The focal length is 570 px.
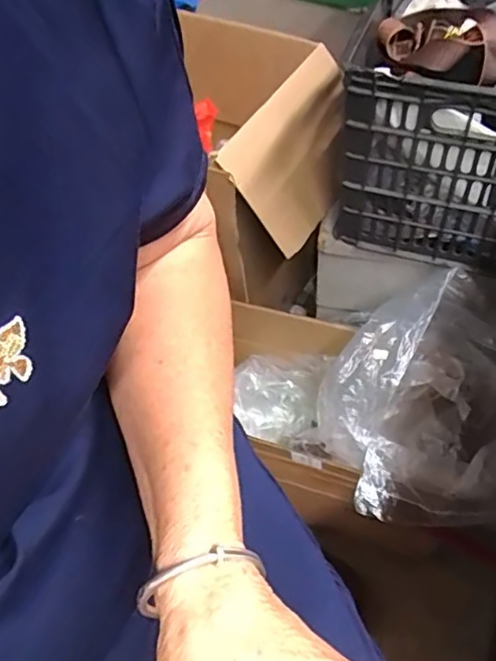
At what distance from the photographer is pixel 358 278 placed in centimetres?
95.6

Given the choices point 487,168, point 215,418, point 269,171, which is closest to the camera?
point 215,418

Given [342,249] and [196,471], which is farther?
[342,249]

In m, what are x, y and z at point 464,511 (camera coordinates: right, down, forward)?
(0.257, 0.215, 0.648)

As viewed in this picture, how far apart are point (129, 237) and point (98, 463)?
0.458 ft

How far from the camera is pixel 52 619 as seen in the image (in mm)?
278

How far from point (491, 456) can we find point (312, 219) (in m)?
0.447

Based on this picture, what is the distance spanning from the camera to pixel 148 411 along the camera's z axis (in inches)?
10.94

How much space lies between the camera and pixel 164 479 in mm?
254

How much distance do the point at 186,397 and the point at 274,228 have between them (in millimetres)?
629

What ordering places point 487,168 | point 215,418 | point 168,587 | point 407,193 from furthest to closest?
1. point 407,193
2. point 487,168
3. point 215,418
4. point 168,587

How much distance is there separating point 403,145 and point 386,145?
0.025 metres

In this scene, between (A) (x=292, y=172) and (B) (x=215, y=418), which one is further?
(A) (x=292, y=172)

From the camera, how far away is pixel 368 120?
2.413ft

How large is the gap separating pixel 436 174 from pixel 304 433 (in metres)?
0.462

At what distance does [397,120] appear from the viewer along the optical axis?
72.1 cm

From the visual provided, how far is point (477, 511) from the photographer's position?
25.39 inches

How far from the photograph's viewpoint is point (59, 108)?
0.602 feet

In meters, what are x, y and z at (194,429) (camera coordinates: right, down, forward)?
(-0.024, 0.046, 0.266)

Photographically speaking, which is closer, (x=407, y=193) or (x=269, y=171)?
(x=407, y=193)

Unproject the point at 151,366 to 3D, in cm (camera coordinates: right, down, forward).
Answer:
(-4.7, 1.8, 28.8)

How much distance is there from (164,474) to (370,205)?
2.186 feet

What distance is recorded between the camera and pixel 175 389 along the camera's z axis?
0.279 m
